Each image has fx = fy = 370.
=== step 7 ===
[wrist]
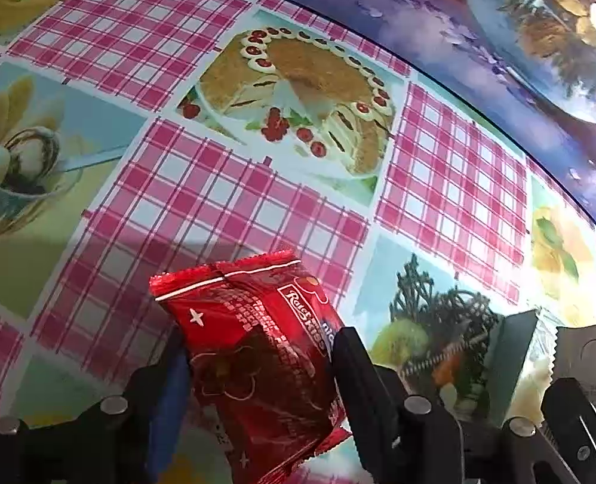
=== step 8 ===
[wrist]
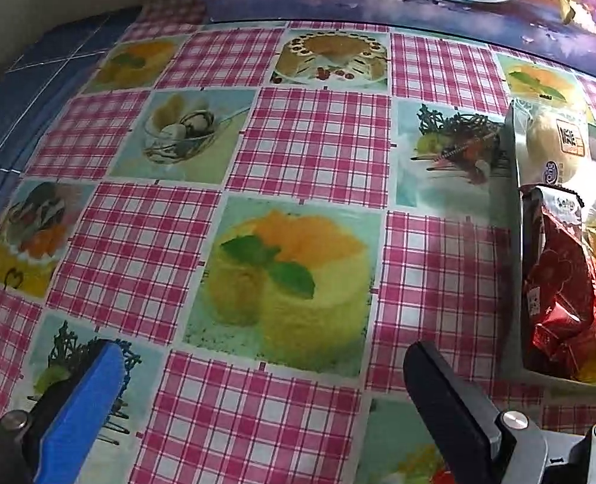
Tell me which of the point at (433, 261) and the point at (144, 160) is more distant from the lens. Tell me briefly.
Looks like the point at (144, 160).

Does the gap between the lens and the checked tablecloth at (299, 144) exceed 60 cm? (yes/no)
No

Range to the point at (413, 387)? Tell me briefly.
10.0 cm, roughly.

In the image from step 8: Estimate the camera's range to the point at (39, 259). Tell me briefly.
Approximately 26.3 cm.

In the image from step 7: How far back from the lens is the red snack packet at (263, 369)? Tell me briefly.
Somewhere near 10.5 cm.

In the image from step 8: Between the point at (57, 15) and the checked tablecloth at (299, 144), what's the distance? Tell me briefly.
Close to 64.3 cm.

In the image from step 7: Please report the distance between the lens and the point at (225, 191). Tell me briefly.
Depth: 17.2 cm.

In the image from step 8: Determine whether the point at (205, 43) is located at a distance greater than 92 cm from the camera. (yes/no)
No

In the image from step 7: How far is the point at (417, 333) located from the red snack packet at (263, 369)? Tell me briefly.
Roughly 10.7 cm in a straight line.

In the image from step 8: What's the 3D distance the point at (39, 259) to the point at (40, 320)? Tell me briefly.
approx 6.0 cm

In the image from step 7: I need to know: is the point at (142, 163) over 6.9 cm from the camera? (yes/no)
Yes

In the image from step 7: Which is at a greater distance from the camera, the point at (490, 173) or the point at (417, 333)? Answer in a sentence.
The farther one is the point at (490, 173).

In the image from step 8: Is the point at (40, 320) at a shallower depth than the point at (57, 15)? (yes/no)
Yes

